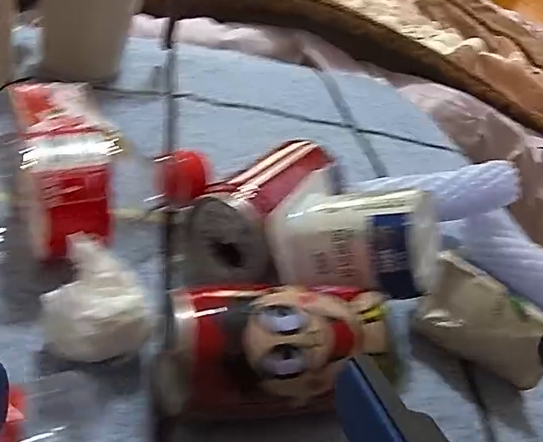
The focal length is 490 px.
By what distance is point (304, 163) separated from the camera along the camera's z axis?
26.0 cm

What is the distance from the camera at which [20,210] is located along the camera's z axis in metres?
0.237

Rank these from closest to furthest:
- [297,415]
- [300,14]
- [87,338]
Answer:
[87,338], [297,415], [300,14]

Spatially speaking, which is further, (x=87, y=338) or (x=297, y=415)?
(x=297, y=415)

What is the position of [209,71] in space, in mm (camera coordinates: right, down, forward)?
(-54, -138, 438)

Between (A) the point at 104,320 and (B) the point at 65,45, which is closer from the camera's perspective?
(A) the point at 104,320

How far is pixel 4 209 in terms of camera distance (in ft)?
0.766

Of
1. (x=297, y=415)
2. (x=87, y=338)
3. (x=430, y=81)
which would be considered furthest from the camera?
(x=430, y=81)

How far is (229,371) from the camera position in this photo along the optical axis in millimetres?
157

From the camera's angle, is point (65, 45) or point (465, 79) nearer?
point (65, 45)

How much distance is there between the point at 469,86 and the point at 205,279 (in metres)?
0.696

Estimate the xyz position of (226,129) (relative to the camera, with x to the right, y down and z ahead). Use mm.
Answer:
(-33, -69, 366)

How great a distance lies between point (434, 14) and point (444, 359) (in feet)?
5.554

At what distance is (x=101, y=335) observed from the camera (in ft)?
0.541

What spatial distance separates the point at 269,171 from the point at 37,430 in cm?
15.9

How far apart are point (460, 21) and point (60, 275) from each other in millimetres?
1662

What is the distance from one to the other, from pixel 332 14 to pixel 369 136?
0.351 m

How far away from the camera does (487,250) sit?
1.004ft

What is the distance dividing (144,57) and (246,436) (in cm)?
36.4

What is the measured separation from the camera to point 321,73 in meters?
0.523

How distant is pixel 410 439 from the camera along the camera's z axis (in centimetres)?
8.6

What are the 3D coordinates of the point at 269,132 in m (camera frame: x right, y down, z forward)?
(-0.001, -0.069, 0.381)

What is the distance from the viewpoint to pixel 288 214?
0.740ft
